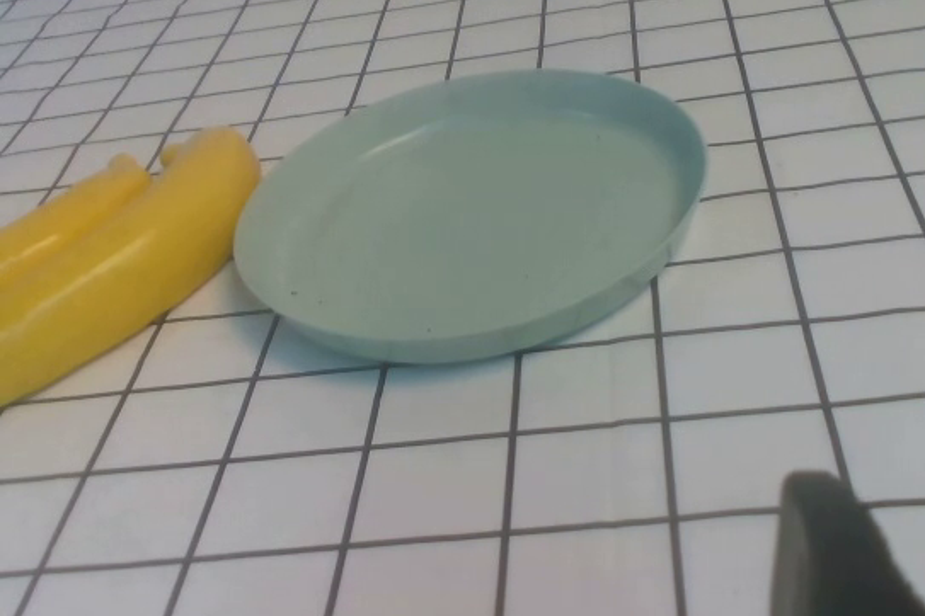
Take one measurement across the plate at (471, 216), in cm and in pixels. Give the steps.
Actual size: about 18.8 cm
Opposite edges: (239, 268), (704, 167)
Apparent size = sqrt((704 - 239)^2 + (268 - 167)^2) = 476 px
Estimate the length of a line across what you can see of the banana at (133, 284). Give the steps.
Actual size: about 4.0 cm
Opposite edges: (90, 233), (158, 314)
Apparent size = sqrt((158 - 90)^2 + (314 - 233)^2) = 106 px
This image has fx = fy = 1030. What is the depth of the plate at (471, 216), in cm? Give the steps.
Depth = focal length * actual size / apparent size = 1030 * 18.8 / 476 = 40.7 cm
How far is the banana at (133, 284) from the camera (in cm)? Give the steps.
Depth = focal length * actual size / apparent size = 1030 * 4.0 / 106 = 38.9 cm
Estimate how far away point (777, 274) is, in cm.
37.7
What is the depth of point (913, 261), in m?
0.369
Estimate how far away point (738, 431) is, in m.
0.321
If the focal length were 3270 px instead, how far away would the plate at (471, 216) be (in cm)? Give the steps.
Depth = focal length * actual size / apparent size = 3270 * 18.8 / 476 = 129.2 cm
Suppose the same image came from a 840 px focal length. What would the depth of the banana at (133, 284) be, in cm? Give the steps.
Depth = focal length * actual size / apparent size = 840 * 4.0 / 106 = 31.7 cm
